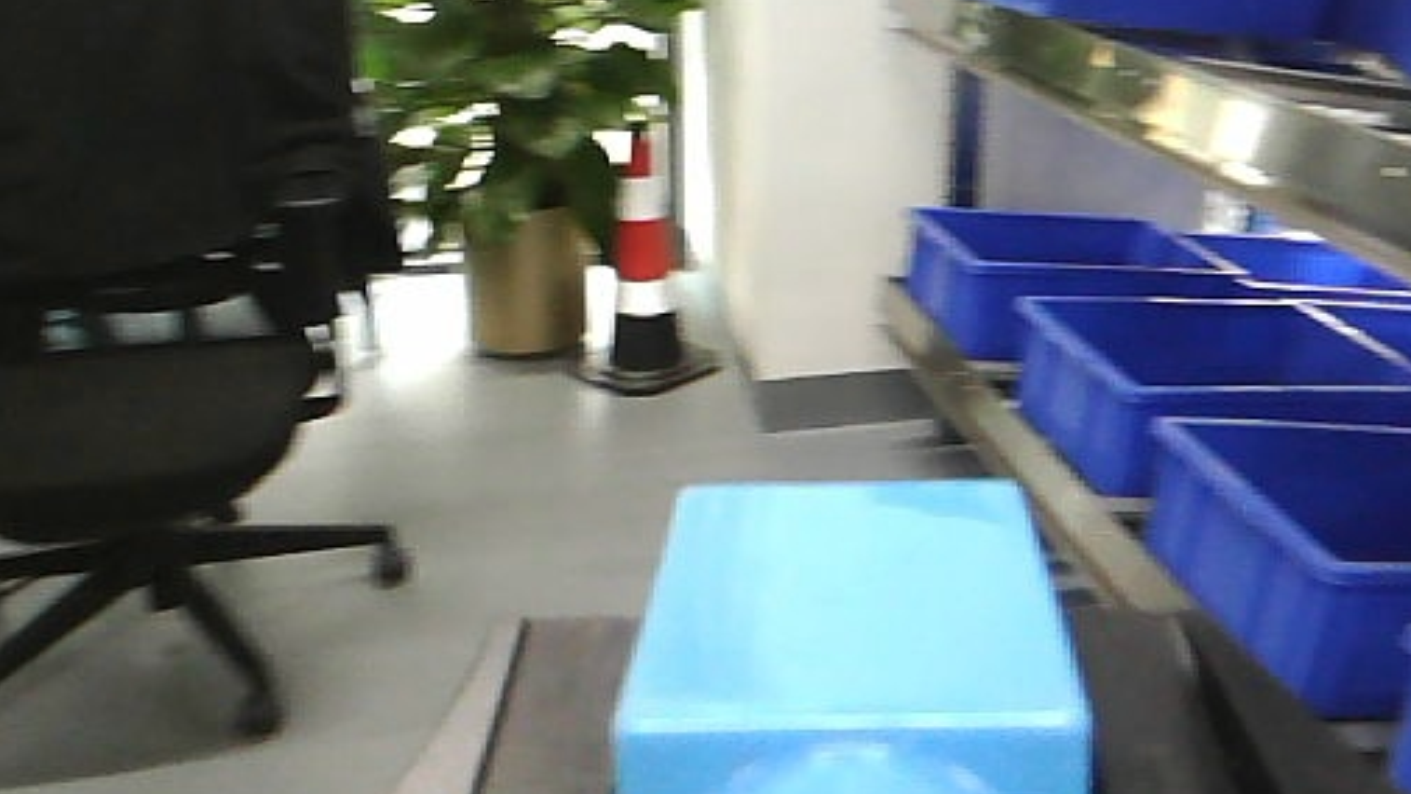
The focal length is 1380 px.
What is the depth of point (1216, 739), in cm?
9.6
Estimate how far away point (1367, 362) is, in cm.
183.3
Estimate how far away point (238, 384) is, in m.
1.802
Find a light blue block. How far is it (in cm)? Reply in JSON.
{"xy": [853, 733], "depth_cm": 8.7}
